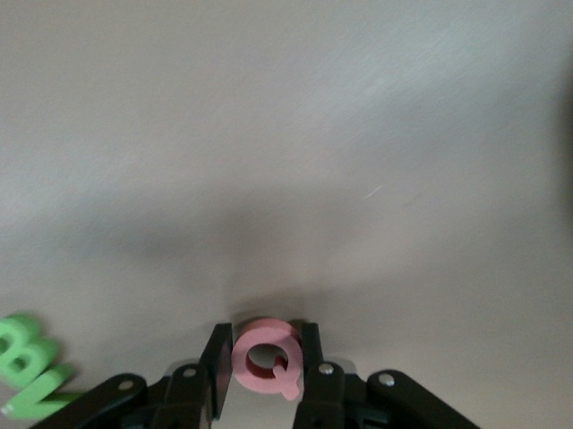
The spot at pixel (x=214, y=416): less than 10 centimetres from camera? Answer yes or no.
No
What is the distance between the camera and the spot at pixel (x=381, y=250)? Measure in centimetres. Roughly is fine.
16
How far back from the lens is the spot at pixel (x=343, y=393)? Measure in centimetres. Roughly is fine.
10
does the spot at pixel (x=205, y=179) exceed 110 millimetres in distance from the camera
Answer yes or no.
Yes
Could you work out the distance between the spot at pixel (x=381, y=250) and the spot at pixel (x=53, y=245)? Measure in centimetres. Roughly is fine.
15
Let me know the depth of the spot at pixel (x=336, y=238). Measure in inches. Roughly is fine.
6
